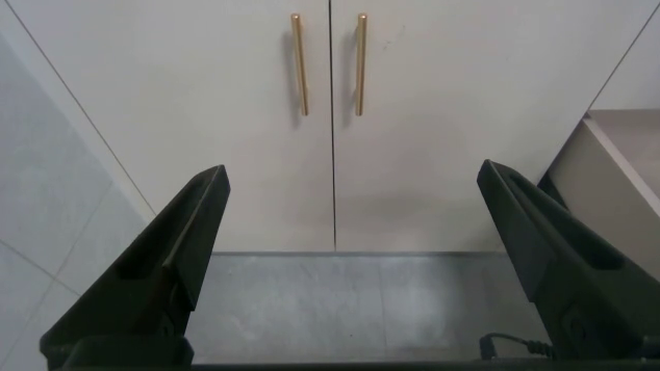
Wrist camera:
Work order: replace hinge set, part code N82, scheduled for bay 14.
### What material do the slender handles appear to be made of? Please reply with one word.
Metal

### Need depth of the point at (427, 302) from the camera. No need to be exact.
867 millimeters

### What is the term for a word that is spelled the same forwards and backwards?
Such a word is called a palindrome.

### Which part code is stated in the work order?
The part code stated in the work order is N82.

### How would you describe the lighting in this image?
Rather dim and muted

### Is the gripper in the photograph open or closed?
The gripper is open, with its two jaws spread well apart.

